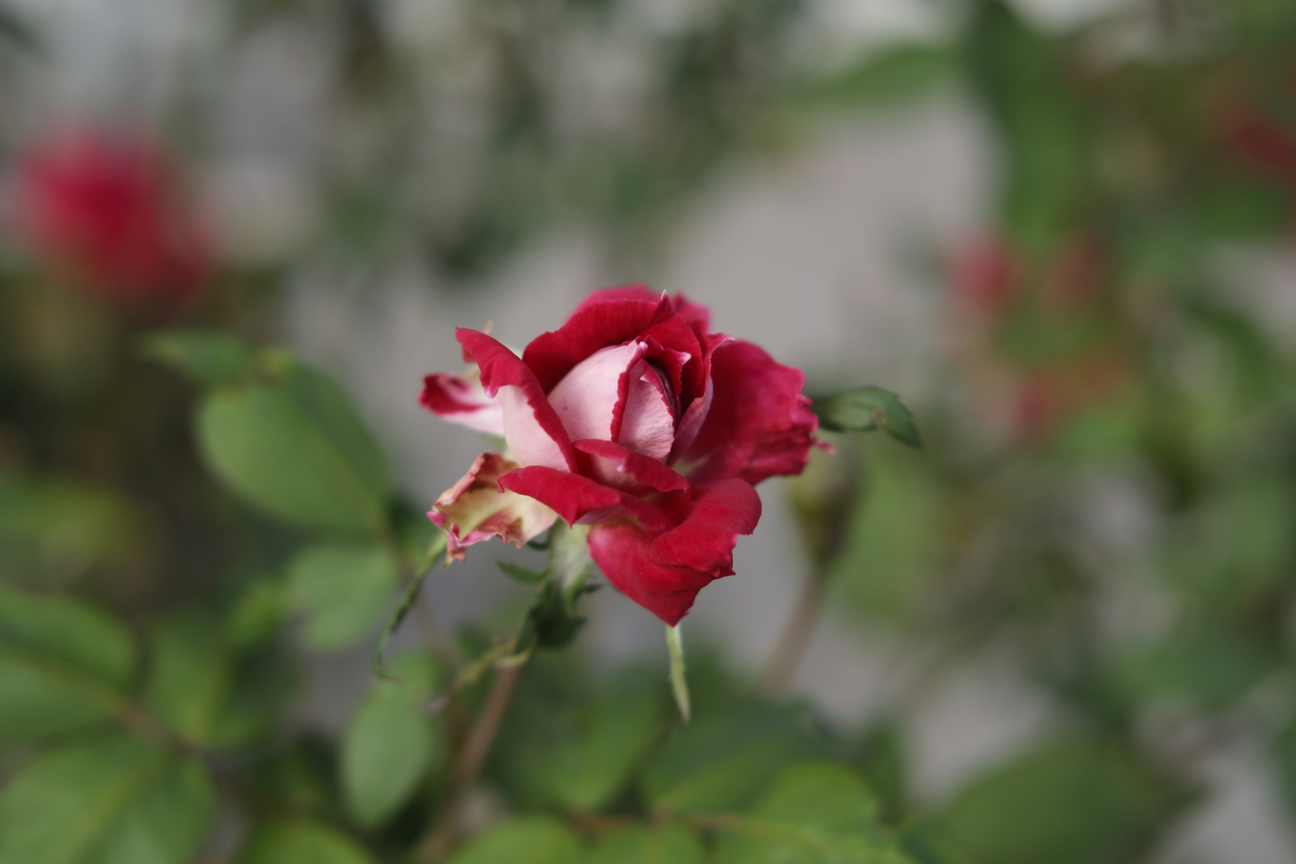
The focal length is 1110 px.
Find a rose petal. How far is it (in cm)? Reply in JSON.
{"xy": [615, 330], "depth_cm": 19.1}
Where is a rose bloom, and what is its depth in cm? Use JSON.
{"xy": [623, 442], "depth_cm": 18.9}
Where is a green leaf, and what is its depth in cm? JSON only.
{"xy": [297, 452], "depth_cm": 25.3}
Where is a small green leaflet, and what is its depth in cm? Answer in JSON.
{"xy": [867, 413], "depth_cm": 19.9}
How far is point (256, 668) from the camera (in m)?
0.28
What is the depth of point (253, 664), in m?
0.28
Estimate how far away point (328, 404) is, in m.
0.26
